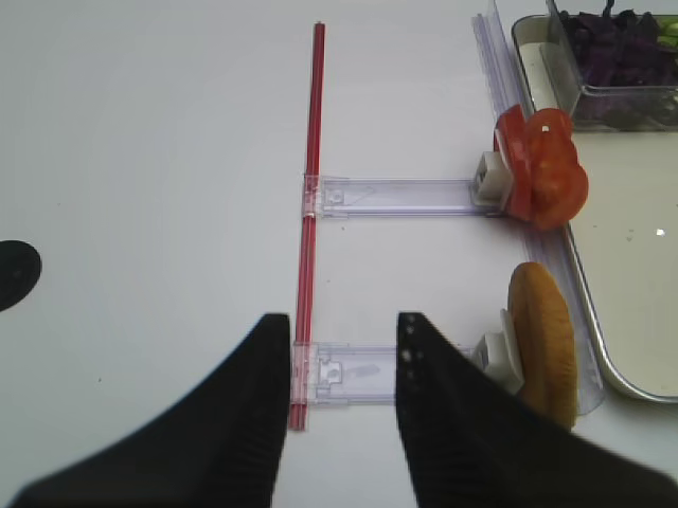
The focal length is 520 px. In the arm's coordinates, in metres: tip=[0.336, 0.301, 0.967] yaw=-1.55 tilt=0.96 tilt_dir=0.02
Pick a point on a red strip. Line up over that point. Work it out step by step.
Red strip: at (307, 253)
Spot straight below the gripper: (339, 486)
Offset right in the picture ≈ -0.023 m
Offset up in the picture ≈ 0.156 m
Picture right, in the arm's axes = (cos(yaw), sin(yaw)) = (cos(-1.55), sin(-1.55)) = (0.021, -1.000)
Picture up, in the arm's axes = (-sin(yaw), cos(yaw)) = (1.000, 0.021)
Move = offset right * picture right + offset up * picture up = -0.023 * (0.021, -1.000) + 0.156 * (1.000, 0.021) = (0.156, 0.026) m
Goal = tip + move = (0.336, 0.301) + (0.156, 0.026) = (0.492, 0.327) m
Distance to move = sqrt(0.156^2 + 0.026^2) = 0.158 m
Lined up before the move (within 0.02 m)? 0.158 >= 0.02, so no
